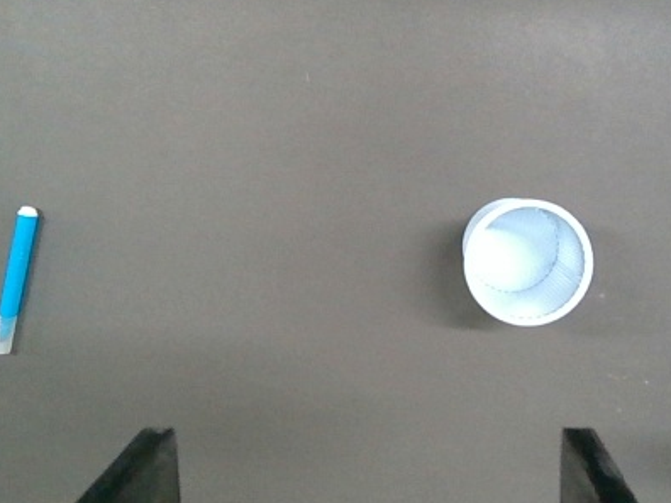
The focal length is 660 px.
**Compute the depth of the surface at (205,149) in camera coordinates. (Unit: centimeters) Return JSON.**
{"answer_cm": 57.1}

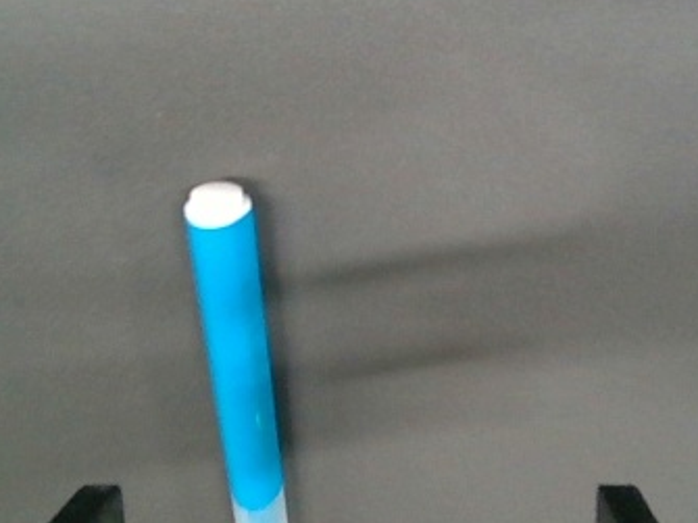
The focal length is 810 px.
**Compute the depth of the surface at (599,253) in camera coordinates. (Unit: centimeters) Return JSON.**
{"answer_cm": 20.3}

